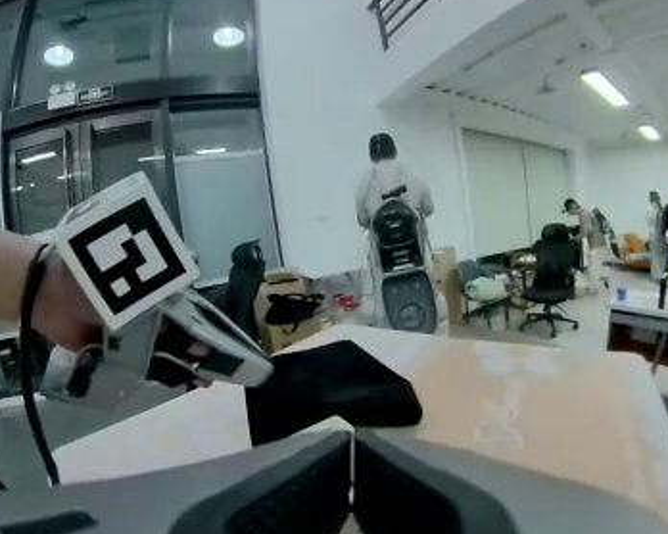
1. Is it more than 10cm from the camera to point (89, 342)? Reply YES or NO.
YES.
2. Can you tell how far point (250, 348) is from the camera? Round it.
25cm.
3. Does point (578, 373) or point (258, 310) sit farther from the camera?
Point (258, 310).
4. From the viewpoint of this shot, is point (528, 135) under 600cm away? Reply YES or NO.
YES.
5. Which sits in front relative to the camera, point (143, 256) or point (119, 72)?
Point (143, 256).
